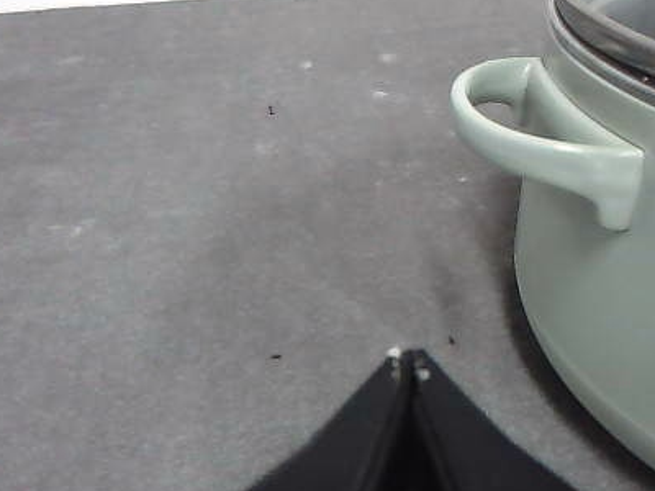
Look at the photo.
How far does the camera sit from the point at (112, 378)?
12.3 inches

How far does the camera sit from the point at (67, 351)?
12.9 inches

How far does the camera sit from the point at (31, 254)?
15.3 inches

How far does the camera sit from the point at (121, 90)?
21.8 inches

How far does the camera sit from the point at (72, 341)?
13.1 inches

How far does the camera sit from the point at (477, 15)?
24.8 inches

How far off is the point at (524, 238) from whoever took this picture?
10.9 inches

how far apart the point at (121, 90) and the point at (524, 238)
14.6 inches

